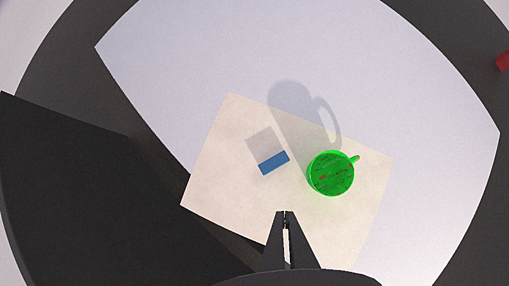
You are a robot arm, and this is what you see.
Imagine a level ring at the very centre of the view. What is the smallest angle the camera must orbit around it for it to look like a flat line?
about 78 deg
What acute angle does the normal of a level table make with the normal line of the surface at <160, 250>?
about 90 deg
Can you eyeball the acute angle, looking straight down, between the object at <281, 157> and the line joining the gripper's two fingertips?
about 32 deg
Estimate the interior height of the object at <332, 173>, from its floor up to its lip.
about 7.4 cm
